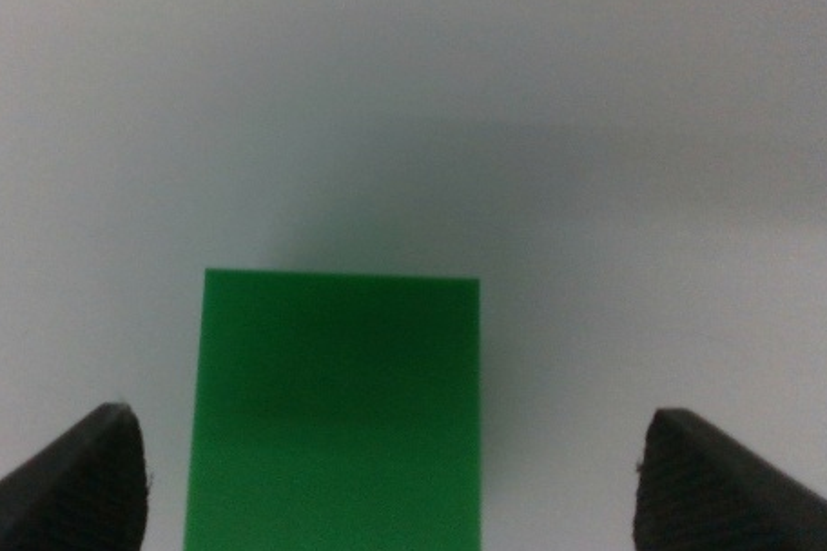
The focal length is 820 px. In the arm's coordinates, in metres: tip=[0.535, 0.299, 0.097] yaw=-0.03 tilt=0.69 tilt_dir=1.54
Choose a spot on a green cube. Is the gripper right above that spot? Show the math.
Green cube: pixel (338, 414)
Going straight down, the gripper lands at: (379, 481)
Offset right in the image: about -0.006 m
Offset up in the image: about 0.011 m
Image right, in the arm's axes = (cos(yaw), sin(yaw)) = (cos(-0.03), sin(-0.03)) = (1.000, -0.030)
Image up, in the arm's axes = (-sin(yaw), cos(yaw)) = (0.030, 1.000)
Move = offset right * image right + offset up * image up = -0.006 * (1.000, -0.030) + 0.011 * (0.030, 1.000) = (-0.006, 0.011) m
Target = tip + move = (0.535, 0.299) + (-0.006, 0.011) = (0.529, 0.310) m
Length of the move = sqrt((-0.006)^2 + 0.011^2) = 0.013 m
Lined up (within 0.02 m)? 0.013 < 0.02, so yes
